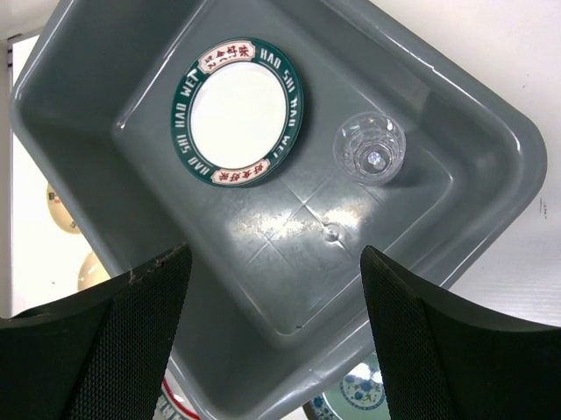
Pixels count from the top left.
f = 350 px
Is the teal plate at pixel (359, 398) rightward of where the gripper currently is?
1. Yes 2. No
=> 1
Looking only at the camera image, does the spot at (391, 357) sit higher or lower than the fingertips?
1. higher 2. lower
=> 2
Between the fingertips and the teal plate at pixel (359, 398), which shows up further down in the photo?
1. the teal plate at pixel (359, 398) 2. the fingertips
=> 1
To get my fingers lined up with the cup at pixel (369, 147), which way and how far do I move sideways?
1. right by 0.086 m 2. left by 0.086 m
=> 1
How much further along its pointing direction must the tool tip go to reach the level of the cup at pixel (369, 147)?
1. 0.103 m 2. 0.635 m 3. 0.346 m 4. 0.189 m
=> 4
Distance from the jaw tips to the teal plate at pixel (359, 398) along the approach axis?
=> 0.008 m.
